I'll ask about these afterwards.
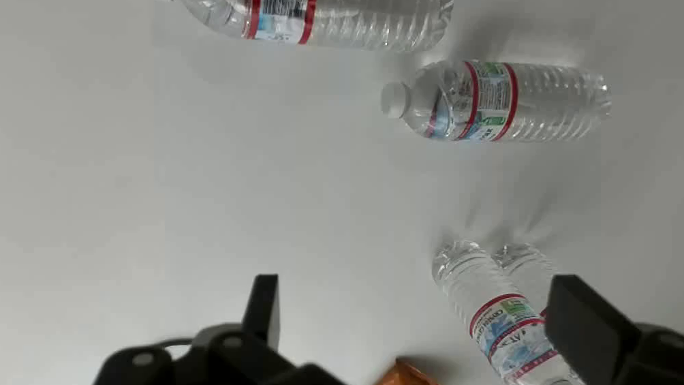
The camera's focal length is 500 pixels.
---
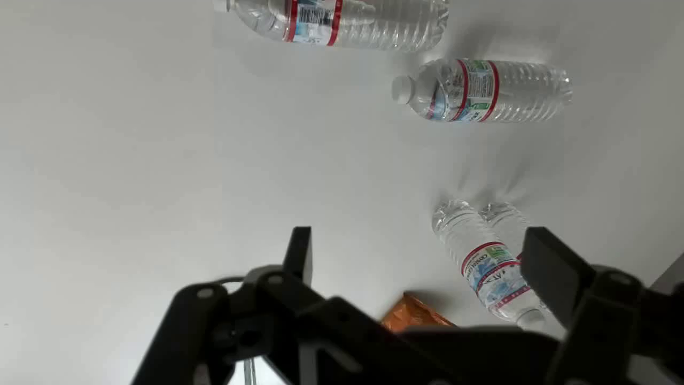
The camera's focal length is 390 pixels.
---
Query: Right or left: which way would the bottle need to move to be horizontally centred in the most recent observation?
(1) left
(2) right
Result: (1)
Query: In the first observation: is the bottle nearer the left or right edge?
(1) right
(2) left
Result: (1)
